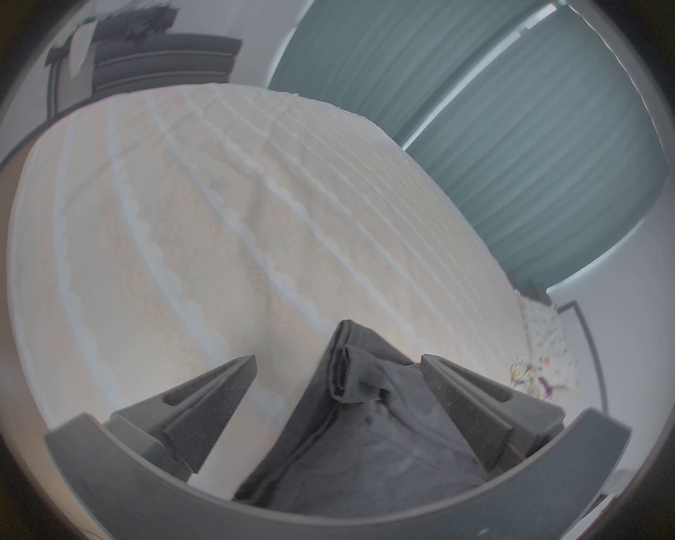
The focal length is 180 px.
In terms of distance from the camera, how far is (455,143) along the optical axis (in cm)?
98.9

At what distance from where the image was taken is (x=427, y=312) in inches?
10.01

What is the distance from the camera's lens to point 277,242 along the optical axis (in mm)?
173

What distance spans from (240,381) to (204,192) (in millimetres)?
177

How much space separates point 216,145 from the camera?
0.19m

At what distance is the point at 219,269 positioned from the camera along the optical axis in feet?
0.43

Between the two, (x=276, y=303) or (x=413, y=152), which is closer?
(x=276, y=303)

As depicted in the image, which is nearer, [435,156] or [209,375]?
[209,375]

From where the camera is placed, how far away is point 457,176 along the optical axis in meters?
1.12

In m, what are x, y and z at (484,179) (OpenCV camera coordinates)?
(1.078, -0.662, 1.020)

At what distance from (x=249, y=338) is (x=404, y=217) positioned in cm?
36.7

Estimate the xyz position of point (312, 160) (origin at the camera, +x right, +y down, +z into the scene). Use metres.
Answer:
(-0.044, -0.194, 0.290)

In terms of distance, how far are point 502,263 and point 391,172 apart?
151.3cm

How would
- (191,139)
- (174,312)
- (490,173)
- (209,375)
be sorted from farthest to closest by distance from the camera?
(490,173), (191,139), (174,312), (209,375)

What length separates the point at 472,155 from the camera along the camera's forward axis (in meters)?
0.97

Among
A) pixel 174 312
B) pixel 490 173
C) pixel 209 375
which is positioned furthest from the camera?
pixel 490 173

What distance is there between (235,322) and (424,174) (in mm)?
1056

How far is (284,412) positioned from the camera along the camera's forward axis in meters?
0.11

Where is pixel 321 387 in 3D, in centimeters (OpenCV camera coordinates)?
(-1.2, 9.1, 12.7)

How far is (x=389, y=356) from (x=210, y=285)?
0.18 metres

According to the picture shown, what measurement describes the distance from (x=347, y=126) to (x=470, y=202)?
116.0cm

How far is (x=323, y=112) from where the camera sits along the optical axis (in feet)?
1.71

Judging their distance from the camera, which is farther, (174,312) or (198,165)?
(198,165)
